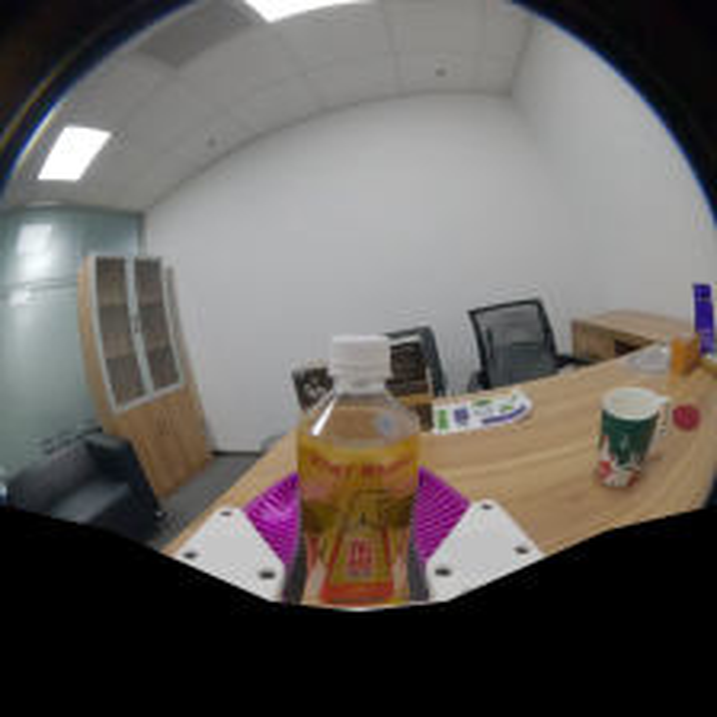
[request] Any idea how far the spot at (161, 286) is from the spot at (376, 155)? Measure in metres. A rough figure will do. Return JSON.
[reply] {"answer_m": 1.9}
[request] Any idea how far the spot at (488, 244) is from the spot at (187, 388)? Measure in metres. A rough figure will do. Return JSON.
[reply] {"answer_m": 2.5}
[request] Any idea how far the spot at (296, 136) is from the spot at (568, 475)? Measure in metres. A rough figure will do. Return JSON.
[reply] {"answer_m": 2.4}
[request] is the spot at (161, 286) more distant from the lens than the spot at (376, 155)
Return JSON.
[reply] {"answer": true}
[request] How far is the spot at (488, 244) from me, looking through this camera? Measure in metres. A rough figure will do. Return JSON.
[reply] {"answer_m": 1.5}
